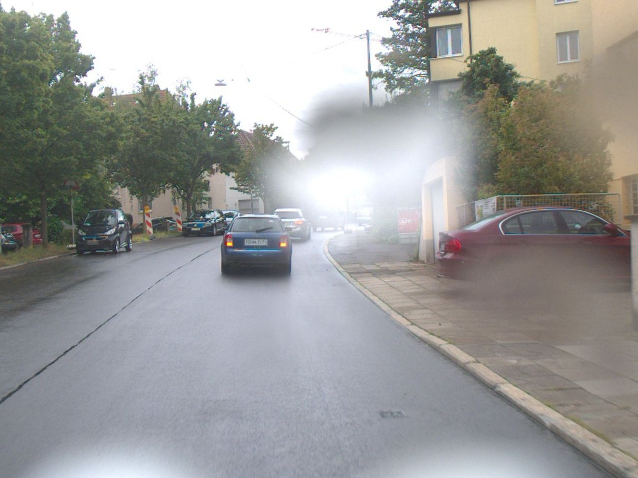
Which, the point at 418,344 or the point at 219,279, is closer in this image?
the point at 418,344

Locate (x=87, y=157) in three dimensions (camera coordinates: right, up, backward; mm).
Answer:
(-9154, 3093, -31758)

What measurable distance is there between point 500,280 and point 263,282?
218 inches

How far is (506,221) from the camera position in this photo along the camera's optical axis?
45.1 feet

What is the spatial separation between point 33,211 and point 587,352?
113 ft

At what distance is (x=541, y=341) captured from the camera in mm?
9102

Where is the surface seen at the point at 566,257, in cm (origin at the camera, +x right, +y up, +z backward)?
(406, -28, -1361)

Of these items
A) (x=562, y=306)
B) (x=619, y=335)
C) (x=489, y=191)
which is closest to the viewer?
(x=619, y=335)

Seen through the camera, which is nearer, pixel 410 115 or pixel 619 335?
pixel 619 335

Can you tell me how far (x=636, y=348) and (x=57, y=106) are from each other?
76.7 ft

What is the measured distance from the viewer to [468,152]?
17977 millimetres

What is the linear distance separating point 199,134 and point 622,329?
137 feet

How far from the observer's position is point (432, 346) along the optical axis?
9446 millimetres

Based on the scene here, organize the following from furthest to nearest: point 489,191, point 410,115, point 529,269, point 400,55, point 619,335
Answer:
point 400,55, point 410,115, point 489,191, point 529,269, point 619,335

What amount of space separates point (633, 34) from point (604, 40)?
4.32ft

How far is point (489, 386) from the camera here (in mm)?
7345

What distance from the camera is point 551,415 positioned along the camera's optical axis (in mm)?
6098

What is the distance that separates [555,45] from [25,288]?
117 feet

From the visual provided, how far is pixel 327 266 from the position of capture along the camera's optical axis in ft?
71.7

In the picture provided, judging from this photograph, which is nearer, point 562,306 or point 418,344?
point 418,344

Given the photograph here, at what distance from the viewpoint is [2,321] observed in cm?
1153

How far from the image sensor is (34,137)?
25240 millimetres

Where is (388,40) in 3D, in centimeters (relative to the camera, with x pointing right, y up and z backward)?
(525, 1429, -6114)
